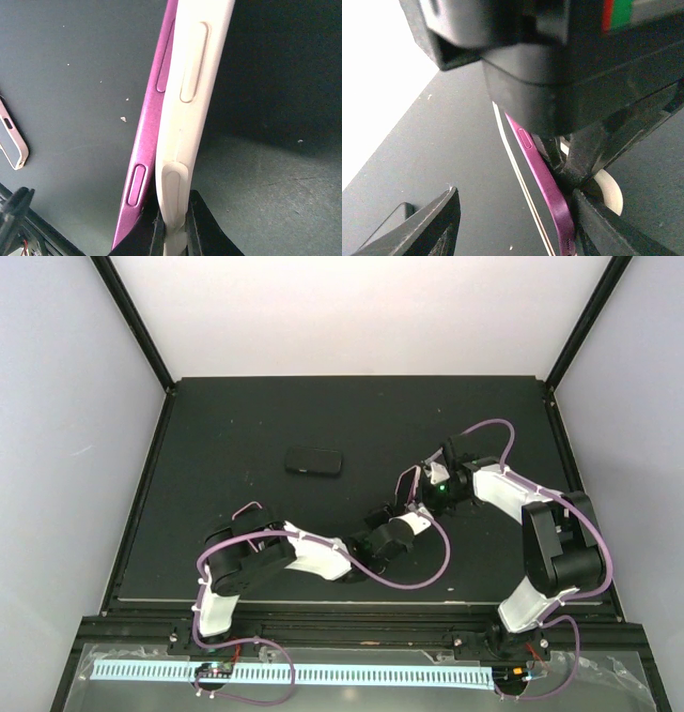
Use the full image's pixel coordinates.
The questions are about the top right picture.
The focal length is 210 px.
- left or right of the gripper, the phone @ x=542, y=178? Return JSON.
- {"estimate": "right"}
